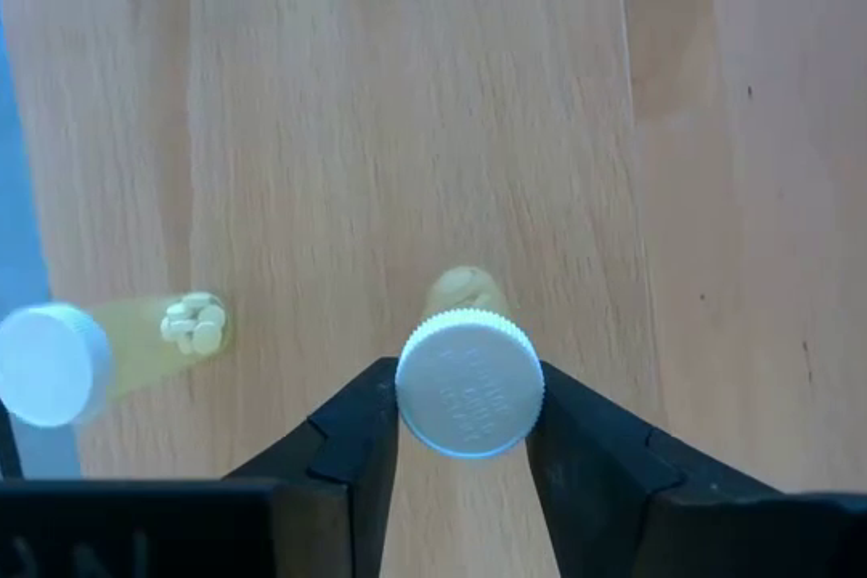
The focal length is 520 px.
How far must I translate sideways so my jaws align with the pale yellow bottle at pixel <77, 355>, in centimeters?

8.6 cm to the left

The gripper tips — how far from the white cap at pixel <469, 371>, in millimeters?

19 mm

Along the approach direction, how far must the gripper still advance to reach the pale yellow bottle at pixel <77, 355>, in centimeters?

0.7 cm

